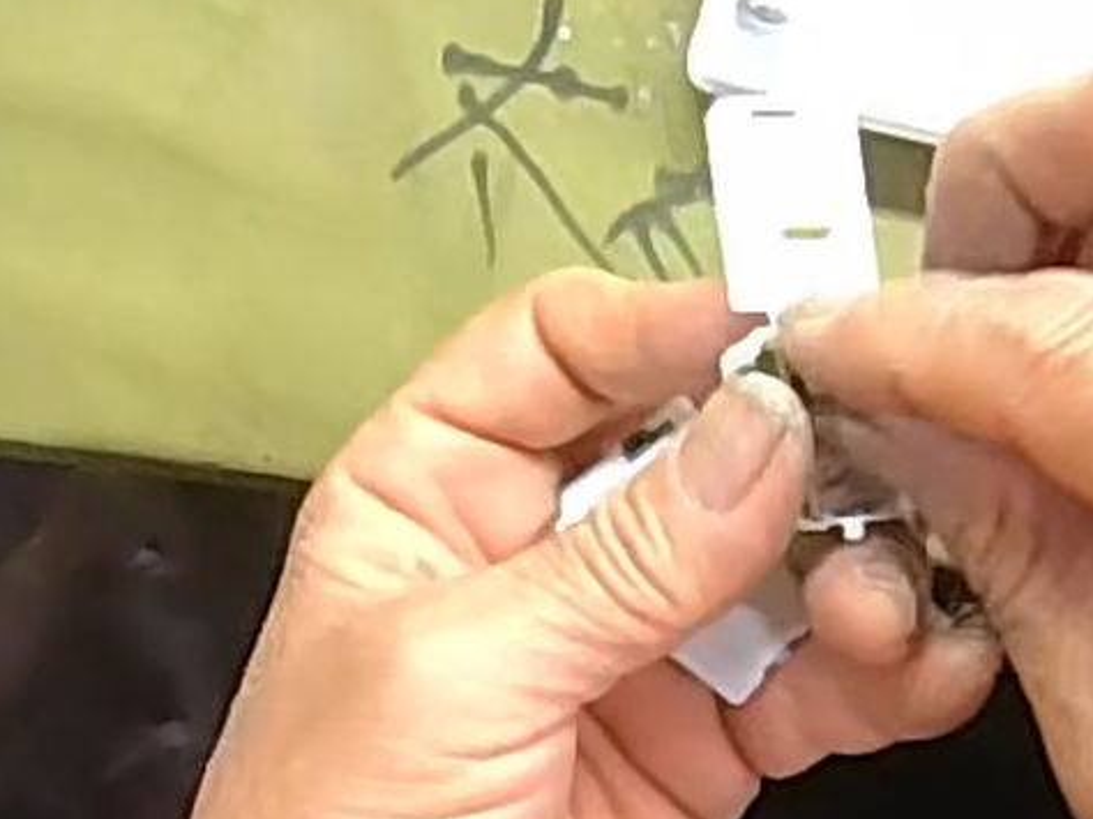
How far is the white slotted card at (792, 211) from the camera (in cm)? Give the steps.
Opposite edges: (772, 100), (772, 325)
Real size ≈ 2.9 cm
Size in the image = 325 - 100 = 225 px
Focal length ≈ 1750 px
Distance = focal length * real size / size in the image = 1750 * 2.9 / 225 = 22.6 cm
